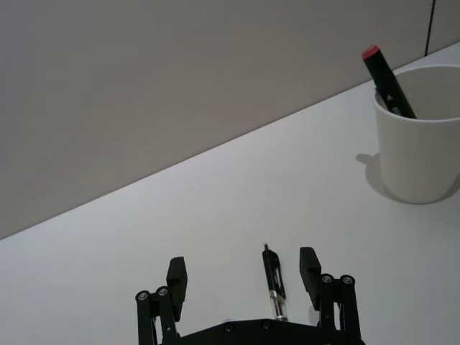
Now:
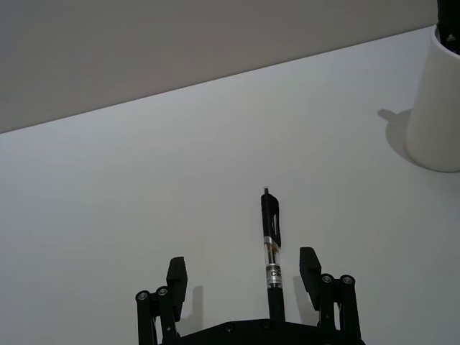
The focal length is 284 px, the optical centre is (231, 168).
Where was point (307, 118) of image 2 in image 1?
[295, 172]
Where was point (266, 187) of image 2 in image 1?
[265, 244]
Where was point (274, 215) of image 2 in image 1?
[277, 269]
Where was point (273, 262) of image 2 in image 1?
[280, 315]
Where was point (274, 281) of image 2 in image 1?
hidden
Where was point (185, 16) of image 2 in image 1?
[177, 102]
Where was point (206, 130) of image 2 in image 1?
[208, 196]
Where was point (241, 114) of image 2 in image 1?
[237, 176]
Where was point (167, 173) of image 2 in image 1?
[177, 241]
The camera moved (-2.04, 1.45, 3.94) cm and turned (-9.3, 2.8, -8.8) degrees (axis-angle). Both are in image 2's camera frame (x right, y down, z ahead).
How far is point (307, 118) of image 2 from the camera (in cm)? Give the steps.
Match in image 1: (295, 172)
Lens distortion: small
With the camera's turn undone = (295, 172) rotated by (9.3, -2.8, 8.8) degrees = (283, 135)
Shift in x = 283 - 307 = -24 px
Pixels from centre = 283 - 231 = 52 px
Depth = (focal length × move right - pixels from centre × move ahead) / shift = (284 × (-2.04) - 52 × 3.94) / (-24) = (-579.36 - 204.88) / (-24) = -784.24 / (-24) = 32.7 cm
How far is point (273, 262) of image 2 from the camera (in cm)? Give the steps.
Match in image 1: (280, 315)
Lens distortion: small
With the camera's turn undone = (280, 315) rotated by (9.3, -2.8, 8.8) degrees = (245, 264)
Shift in x = 245 - 273 = -28 px
Pixels from centre = 245 - 231 = 14 px
Depth = (focal length × move right - pixels from centre × move ahead) / shift = (284 × (-2.04) - 14 × 3.94) / (-28) = (-579.36 - 55.16) / (-28) = -634.52 / (-28) = 22.7 cm
